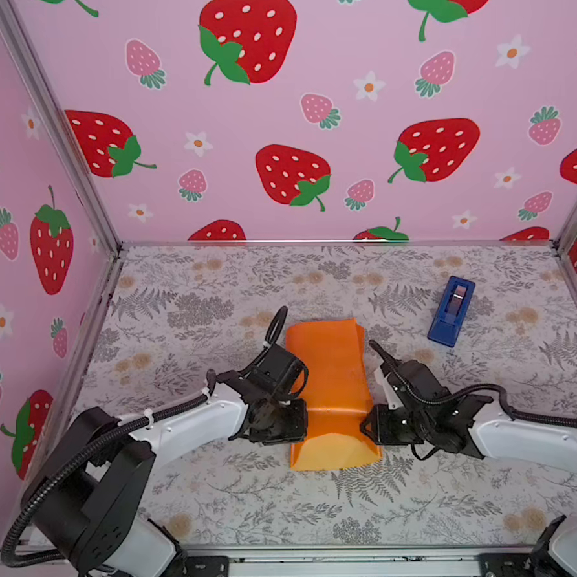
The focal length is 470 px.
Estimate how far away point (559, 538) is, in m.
0.634
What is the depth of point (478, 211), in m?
1.209
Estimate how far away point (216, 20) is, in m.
0.858
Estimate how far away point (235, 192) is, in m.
1.167
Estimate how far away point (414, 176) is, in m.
1.127
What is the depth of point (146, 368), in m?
1.006
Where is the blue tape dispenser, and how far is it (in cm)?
(446, 326), 101.0 cm
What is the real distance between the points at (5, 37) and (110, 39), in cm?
17.3
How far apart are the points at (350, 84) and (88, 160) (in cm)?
61.3
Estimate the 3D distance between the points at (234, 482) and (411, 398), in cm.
38.2
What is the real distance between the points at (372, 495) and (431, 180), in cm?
71.5
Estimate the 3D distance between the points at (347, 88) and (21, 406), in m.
0.888
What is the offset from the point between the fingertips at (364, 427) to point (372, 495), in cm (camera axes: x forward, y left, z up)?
-4.5, -1.0, -10.7
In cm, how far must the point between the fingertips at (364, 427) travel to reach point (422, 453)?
11.8
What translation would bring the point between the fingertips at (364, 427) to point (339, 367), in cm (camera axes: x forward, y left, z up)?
2.8, 4.6, 11.0
